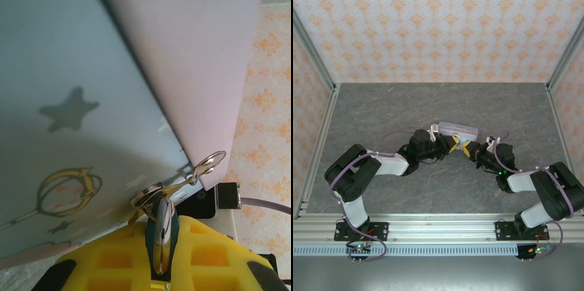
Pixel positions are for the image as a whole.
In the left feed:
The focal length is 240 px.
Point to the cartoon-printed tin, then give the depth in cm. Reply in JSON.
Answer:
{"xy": [57, 121], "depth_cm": 4.2}

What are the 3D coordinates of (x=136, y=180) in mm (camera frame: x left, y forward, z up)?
(3, 74, -11)

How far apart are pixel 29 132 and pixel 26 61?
1.2 cm

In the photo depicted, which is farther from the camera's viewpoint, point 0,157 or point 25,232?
point 25,232

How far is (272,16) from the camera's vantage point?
58.3cm

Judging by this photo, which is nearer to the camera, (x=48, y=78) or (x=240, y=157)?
(x=48, y=78)

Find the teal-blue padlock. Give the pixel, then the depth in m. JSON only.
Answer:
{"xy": [163, 233], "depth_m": 0.068}

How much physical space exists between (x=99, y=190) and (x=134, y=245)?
21 mm

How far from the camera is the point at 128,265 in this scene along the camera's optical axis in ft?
0.227

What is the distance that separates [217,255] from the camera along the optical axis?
6.9cm

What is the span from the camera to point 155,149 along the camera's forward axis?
66mm

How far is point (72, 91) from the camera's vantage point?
3.9 cm

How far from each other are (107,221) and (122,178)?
1.08 inches

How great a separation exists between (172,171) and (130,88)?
45 millimetres

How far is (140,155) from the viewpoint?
6.4 cm

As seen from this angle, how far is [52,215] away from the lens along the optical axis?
63 millimetres

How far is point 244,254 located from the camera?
0.065 metres

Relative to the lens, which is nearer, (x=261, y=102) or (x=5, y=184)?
(x=5, y=184)

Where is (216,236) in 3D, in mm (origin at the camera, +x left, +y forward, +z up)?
(-23, 76, -29)
